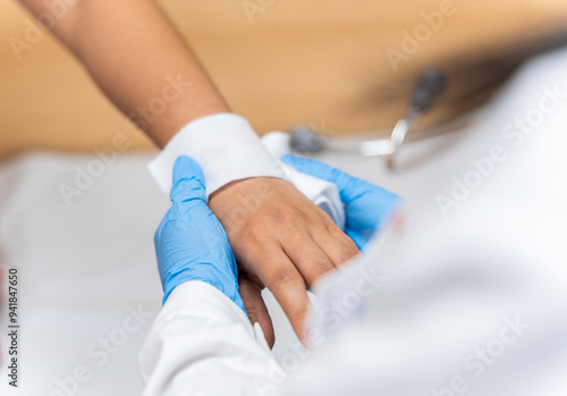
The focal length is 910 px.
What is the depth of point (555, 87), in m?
0.481
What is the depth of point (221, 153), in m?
0.765
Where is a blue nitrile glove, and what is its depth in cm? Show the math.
Pixel: (194, 237)
Endpoints: (176, 160), (245, 311)
Span in pixels = sqrt((245 - 176)**2 + (311 - 160)**2) = 166 px
Real span ~ 13.0 cm
Depth = focal length * real span / span in pixels = 910 * 13.0 / 166 = 71.3 cm
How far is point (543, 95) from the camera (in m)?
0.482
